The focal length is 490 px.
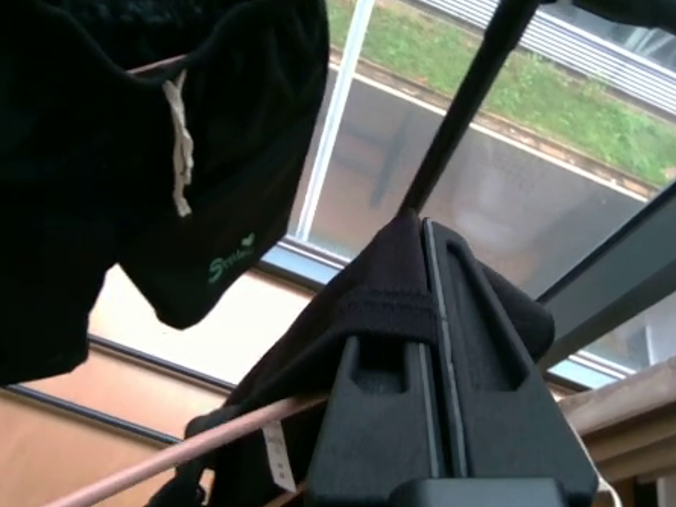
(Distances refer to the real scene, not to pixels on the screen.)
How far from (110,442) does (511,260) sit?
3.550 ft

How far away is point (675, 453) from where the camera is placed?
1013mm

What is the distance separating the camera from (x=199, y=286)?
721 mm

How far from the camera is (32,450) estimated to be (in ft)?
3.67

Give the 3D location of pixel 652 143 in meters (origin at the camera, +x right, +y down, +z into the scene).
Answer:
(0.605, -0.212, 0.882)

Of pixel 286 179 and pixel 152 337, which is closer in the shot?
pixel 286 179

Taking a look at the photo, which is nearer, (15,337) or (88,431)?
(15,337)

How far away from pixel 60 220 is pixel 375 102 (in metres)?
0.77

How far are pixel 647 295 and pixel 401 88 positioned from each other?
654 millimetres

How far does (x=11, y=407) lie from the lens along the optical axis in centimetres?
115.7

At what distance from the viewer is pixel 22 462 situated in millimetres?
1102

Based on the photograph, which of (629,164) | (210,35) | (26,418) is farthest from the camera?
(26,418)

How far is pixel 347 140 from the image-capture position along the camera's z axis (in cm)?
119.8

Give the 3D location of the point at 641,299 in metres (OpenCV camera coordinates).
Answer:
(0.613, 0.093, 0.925)

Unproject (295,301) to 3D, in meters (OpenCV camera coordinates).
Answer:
(-0.121, 0.144, 1.476)

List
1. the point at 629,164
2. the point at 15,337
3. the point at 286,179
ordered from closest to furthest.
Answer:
the point at 15,337
the point at 286,179
the point at 629,164

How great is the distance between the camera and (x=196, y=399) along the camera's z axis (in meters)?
1.25

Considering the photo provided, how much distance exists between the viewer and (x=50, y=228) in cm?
46.9

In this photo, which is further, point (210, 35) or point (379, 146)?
point (379, 146)

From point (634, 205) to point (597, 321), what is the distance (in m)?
0.26

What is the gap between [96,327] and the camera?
1290 millimetres

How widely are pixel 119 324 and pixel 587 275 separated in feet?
3.89

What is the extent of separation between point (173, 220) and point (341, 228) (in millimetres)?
931
